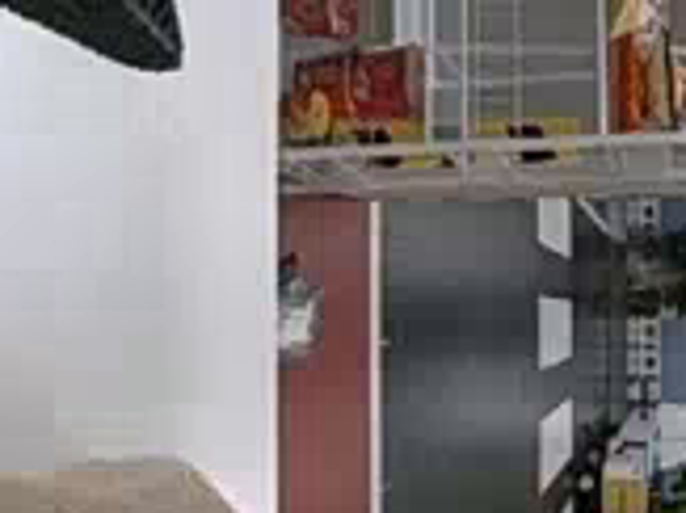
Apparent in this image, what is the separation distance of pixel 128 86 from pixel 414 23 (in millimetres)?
1468

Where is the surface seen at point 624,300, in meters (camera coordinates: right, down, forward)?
(2.836, 0.439, 8.841)

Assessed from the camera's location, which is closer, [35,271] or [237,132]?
[35,271]

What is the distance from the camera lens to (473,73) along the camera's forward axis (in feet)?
7.119

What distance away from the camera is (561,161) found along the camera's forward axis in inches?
85.34

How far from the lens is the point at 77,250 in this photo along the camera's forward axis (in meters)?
0.382

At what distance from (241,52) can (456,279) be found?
3.797m

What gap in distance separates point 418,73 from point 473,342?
313.9cm

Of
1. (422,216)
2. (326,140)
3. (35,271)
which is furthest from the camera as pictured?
(422,216)

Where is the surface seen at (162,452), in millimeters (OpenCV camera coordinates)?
(-77, 88, 429)

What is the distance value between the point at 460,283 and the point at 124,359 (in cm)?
402.1

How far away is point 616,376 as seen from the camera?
883.0 centimetres

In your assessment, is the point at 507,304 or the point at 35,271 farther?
the point at 507,304

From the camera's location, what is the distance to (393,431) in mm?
3381

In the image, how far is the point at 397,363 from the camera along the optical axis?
3.433 metres

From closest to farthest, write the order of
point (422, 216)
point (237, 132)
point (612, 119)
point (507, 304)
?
point (237, 132) < point (612, 119) < point (422, 216) < point (507, 304)

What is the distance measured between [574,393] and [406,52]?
286.27 inches

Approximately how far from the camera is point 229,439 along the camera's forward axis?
1.596 feet

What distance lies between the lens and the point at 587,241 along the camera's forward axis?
346.80 inches

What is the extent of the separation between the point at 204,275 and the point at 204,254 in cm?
1.0

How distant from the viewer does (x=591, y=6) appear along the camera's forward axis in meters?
2.123

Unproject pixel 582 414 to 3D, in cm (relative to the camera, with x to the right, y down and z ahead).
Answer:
(239.3, 157.8, 880.2)
